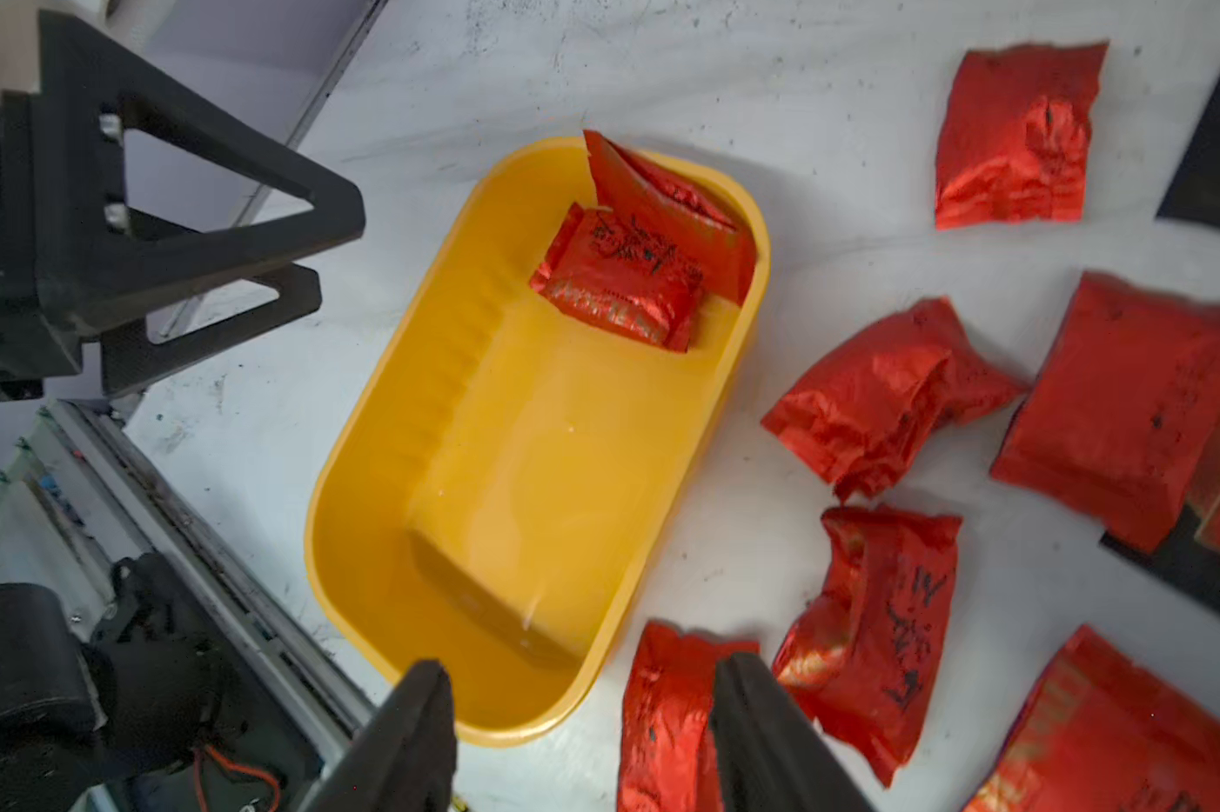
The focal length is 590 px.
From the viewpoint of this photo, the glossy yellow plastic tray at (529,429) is 32.6 centimetres away.
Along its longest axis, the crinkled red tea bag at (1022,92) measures 7.9 centimetres.
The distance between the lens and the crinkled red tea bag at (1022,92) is 25.5 centimetres.
